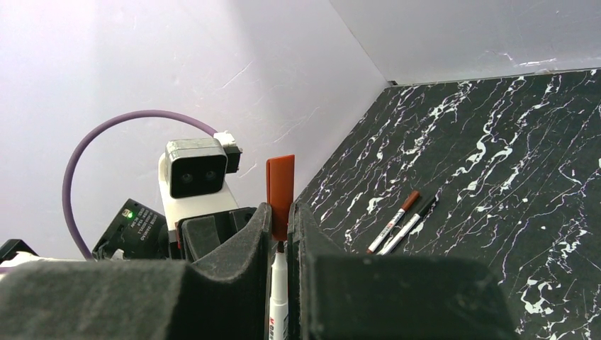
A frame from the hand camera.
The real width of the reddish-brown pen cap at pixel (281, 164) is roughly 0.5 inches.
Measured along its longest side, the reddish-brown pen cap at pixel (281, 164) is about 1.5 inches.
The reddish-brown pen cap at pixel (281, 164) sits 5.5 inches from the camera.
